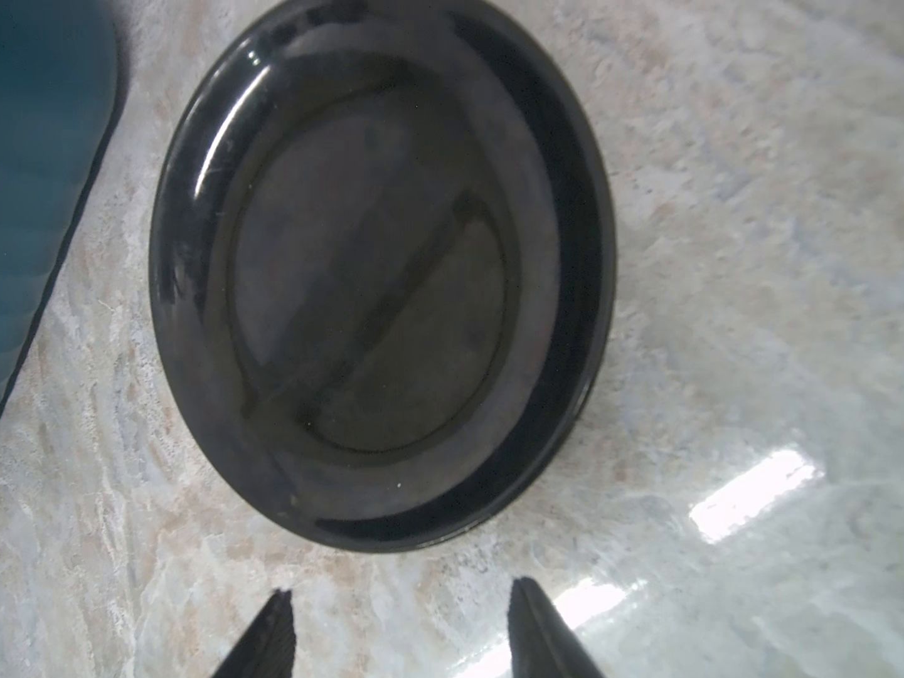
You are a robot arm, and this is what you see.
What forward distance along the tool axis separates the fingertips from the black plate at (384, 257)? Report lengths in millimeters. A rough figure will do.
=> ~72 millimeters
From what the wrist cam shows, up or down to be dead-on the black plate?
=> up
how far sideways is the black plate from the tool tip
Report lengths in millimeters. A rough figure will do.
=> 6 millimeters to the left
